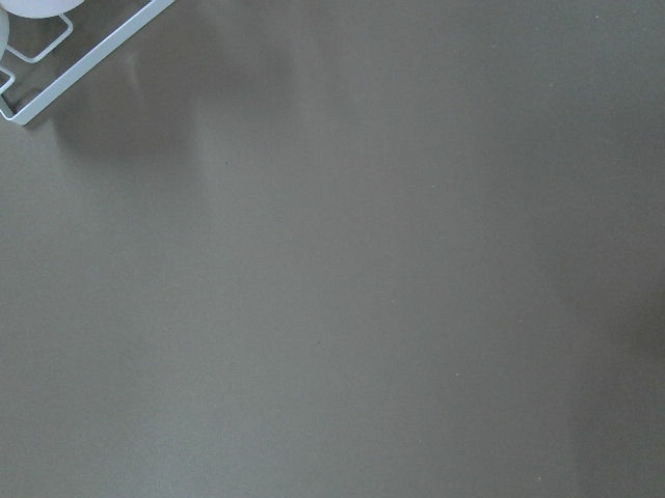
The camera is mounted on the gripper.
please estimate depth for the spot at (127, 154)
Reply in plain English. Depth: 36.9 cm.
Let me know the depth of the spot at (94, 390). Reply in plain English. 36.7 cm or so.
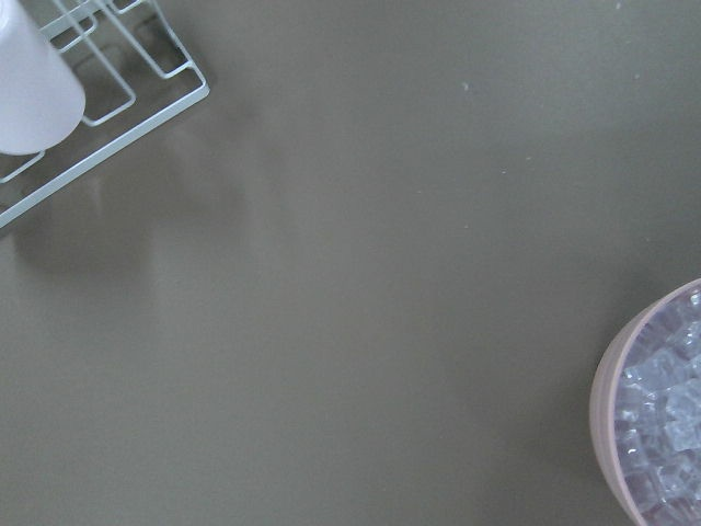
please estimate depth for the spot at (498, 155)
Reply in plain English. Depth: 45.3 cm.
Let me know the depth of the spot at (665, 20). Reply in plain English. 49.0 cm or so.
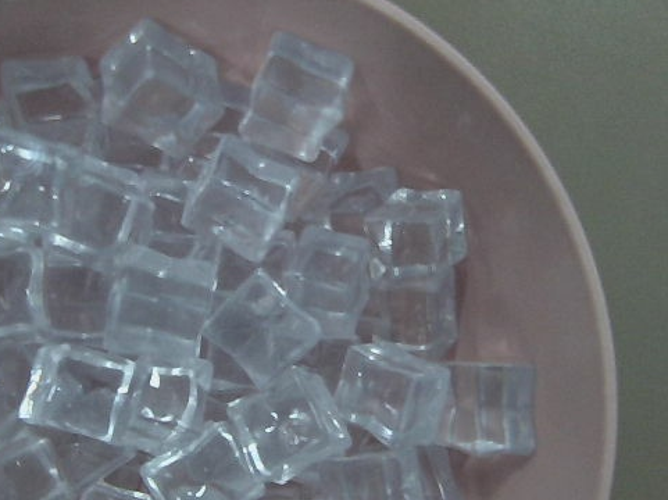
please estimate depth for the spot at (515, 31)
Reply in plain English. Depth: 27.0 cm.
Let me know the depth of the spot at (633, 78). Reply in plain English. 28.5 cm or so.
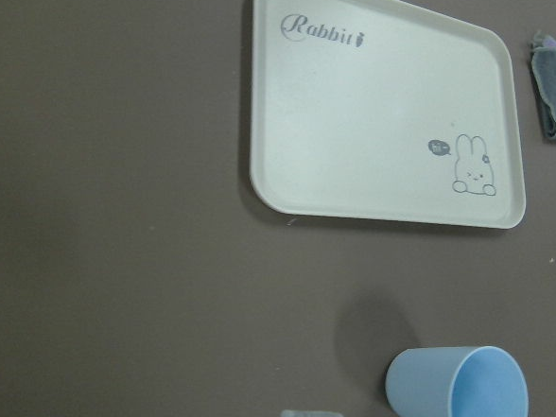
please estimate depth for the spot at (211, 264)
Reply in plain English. Depth: 32.4 cm.
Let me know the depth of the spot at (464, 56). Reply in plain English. 47.6 cm or so.
